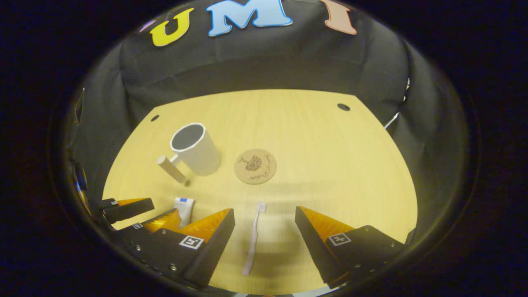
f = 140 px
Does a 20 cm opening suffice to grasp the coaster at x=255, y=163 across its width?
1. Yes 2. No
1.
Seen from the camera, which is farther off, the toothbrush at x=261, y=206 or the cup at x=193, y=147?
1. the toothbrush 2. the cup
1.
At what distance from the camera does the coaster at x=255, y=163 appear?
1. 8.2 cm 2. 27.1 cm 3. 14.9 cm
2.
